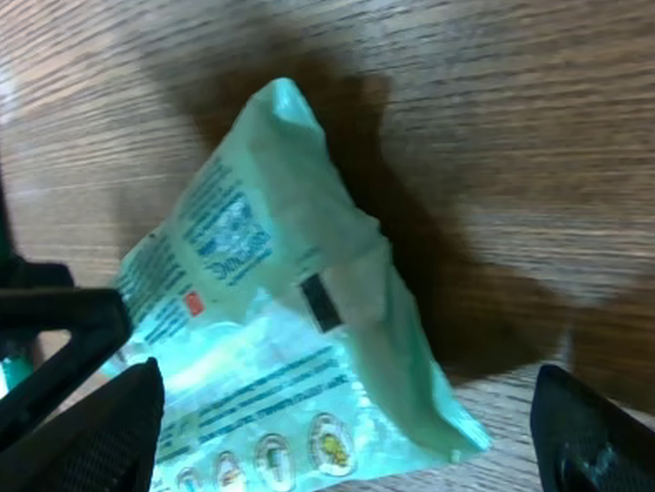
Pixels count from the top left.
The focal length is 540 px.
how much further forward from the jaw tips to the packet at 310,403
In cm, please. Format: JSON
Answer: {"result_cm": 1.0}
